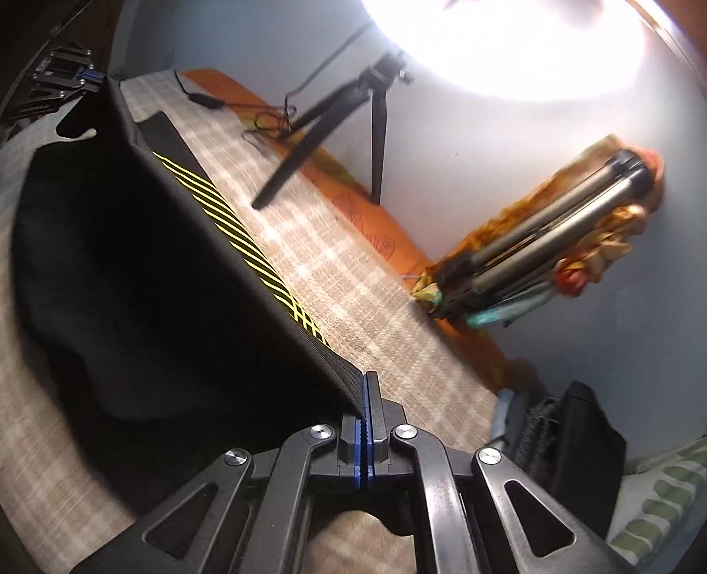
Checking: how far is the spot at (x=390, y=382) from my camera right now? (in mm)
238

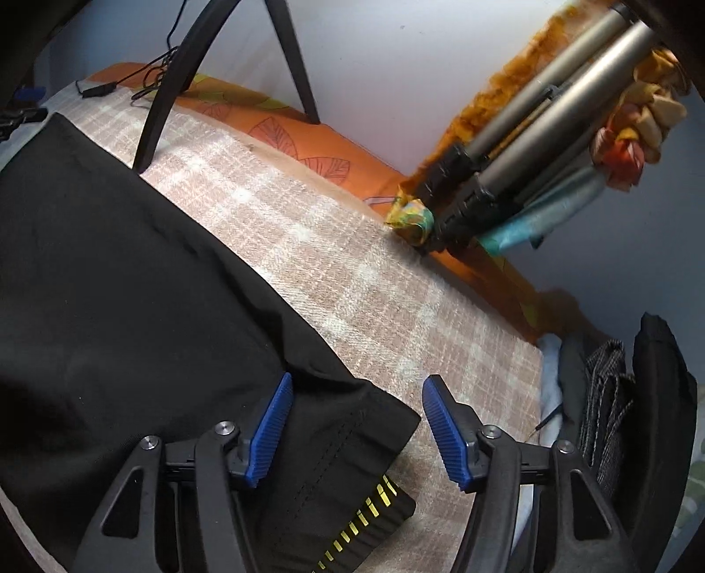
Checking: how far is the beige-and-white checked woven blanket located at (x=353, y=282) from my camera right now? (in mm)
157

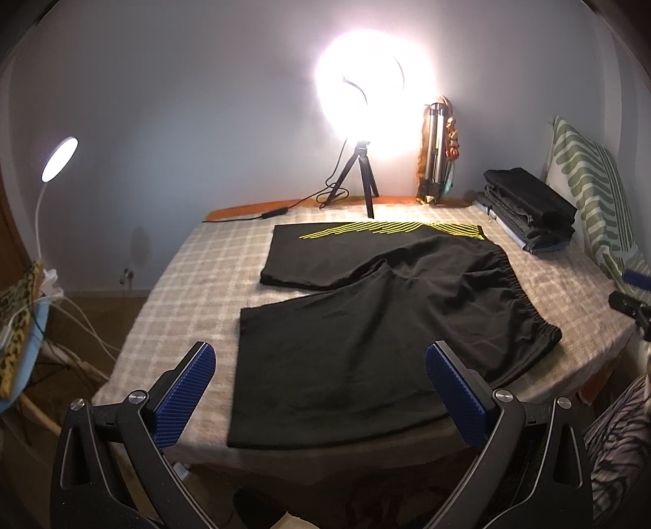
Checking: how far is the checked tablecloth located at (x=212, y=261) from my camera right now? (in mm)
475

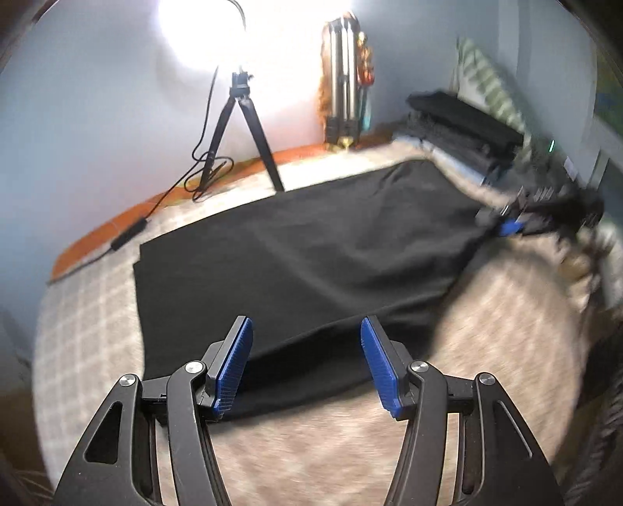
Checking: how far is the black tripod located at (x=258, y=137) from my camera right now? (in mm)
306

